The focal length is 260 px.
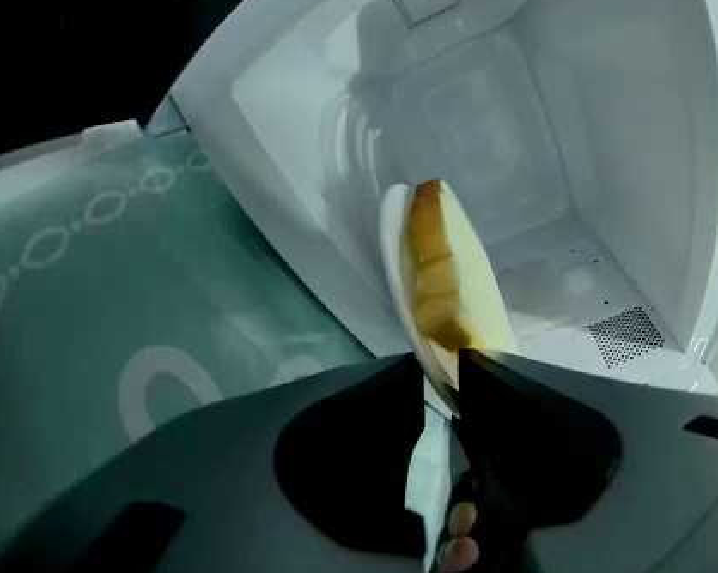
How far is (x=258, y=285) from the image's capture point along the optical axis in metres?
0.133

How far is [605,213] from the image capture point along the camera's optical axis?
0.190m

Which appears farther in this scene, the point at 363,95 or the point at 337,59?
the point at 363,95

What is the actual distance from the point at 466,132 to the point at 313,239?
0.271 meters

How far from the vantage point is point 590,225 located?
23.3 cm

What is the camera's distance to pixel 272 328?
0.133 metres

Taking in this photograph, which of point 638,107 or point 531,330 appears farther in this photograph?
point 531,330

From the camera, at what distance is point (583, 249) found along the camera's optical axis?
0.751 ft

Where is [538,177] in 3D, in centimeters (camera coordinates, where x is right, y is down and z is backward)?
(23.4, -14.1, -26.7)

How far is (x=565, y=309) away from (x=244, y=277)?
270 mm

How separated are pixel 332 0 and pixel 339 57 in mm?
82

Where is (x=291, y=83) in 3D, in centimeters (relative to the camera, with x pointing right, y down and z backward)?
(-3.6, -8.8, -9.8)

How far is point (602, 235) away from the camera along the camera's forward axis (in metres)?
0.209

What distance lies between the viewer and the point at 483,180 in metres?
0.298

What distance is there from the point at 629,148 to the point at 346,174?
22.6 cm

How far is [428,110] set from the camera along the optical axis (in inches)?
10.21

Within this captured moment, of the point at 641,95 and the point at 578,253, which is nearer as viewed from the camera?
the point at 641,95
